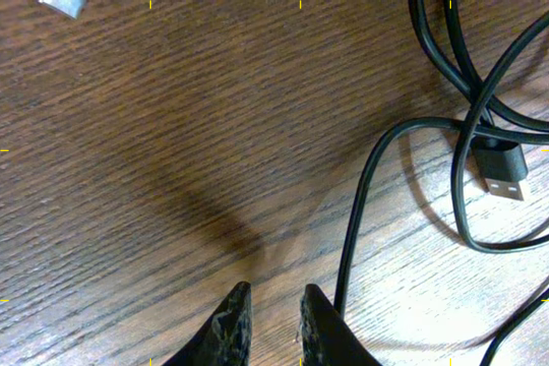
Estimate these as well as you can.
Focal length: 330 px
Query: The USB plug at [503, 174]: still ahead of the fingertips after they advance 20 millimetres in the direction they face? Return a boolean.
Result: true
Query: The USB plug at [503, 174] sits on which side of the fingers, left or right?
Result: right
